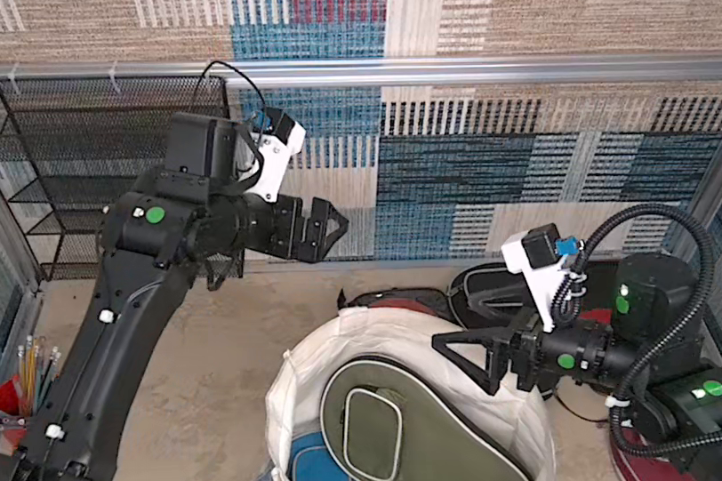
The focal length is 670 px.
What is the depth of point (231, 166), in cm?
62.9
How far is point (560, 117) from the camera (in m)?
1.056
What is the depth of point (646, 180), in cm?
114.3
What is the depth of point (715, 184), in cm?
111.0
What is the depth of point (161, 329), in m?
0.560
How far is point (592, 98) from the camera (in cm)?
102.7
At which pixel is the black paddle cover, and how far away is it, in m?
(487, 295), 0.722 m
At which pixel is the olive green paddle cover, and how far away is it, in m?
(391, 433), 0.832 m
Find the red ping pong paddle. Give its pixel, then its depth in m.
(389, 303), 1.152 m
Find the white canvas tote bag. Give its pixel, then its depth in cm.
(459, 372), 65.5 cm
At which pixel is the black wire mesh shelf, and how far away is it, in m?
(70, 146), 1.075 m
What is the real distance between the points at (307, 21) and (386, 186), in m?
0.315
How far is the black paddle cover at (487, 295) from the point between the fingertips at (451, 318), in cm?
5.2
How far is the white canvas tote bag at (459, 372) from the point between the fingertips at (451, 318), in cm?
7.2
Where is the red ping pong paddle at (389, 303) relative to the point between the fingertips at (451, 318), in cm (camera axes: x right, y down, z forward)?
-2.6, -3.4, 44.8
